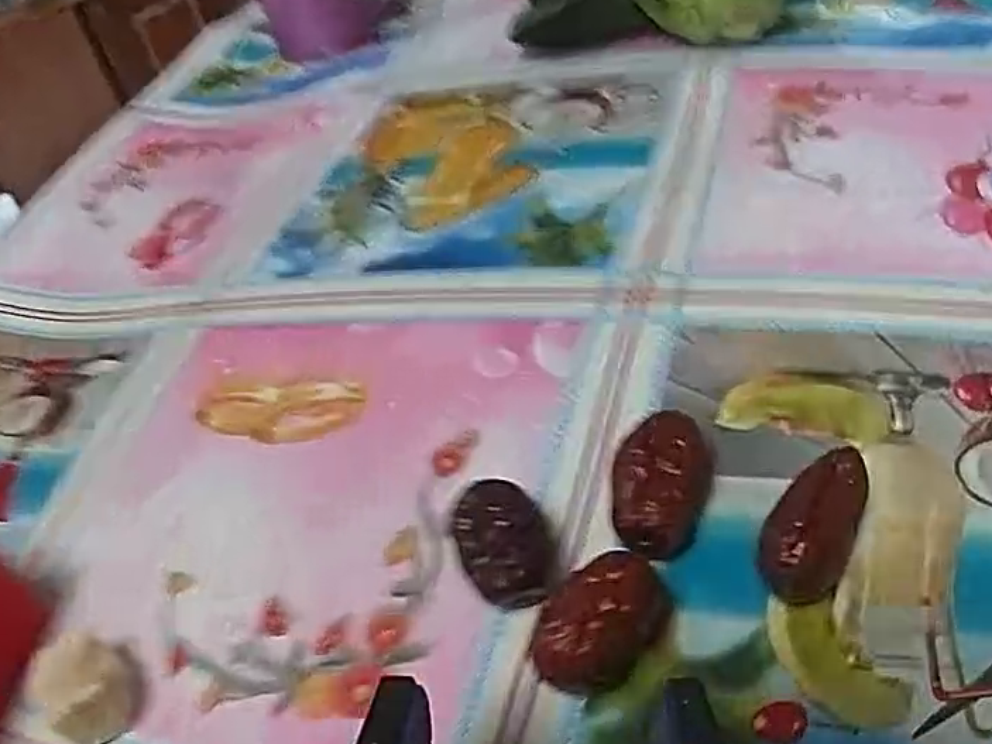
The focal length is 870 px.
the wrinkled red date at (608, 607) real-world length ... 2.7 centimetres
